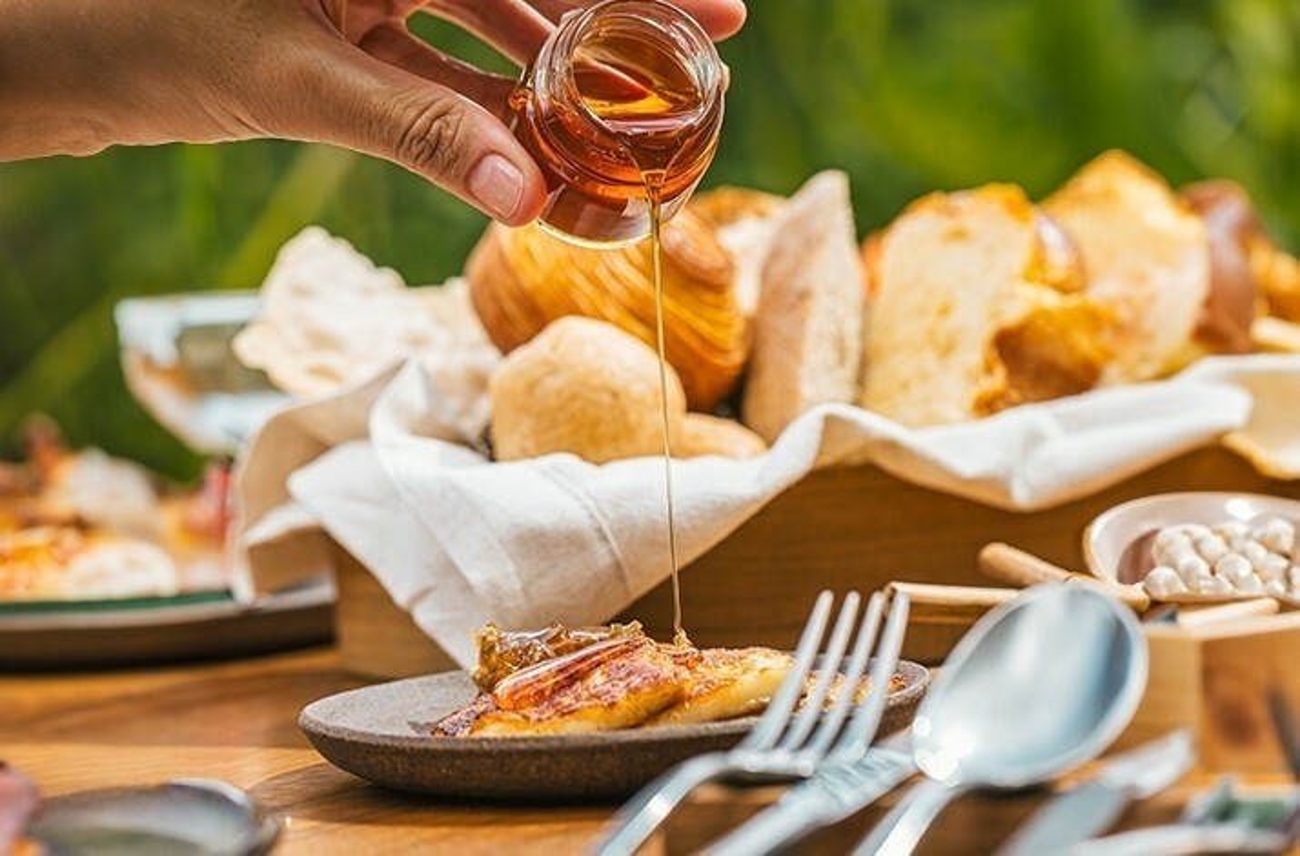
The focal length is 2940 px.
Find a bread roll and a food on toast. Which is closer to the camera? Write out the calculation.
Bread roll: pixel (807, 310), depth ≈ 101.3 cm
Food on toast: pixel (607, 682), depth ≈ 74.5 cm
Depths: 74.5 < 101.3
Closer to the camera: food on toast
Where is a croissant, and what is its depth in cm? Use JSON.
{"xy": [619, 297], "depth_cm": 99.1}
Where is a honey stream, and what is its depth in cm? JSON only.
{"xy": [663, 396], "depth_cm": 83.3}
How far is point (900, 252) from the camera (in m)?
1.089
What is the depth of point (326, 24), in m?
0.826
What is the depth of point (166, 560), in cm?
117.2
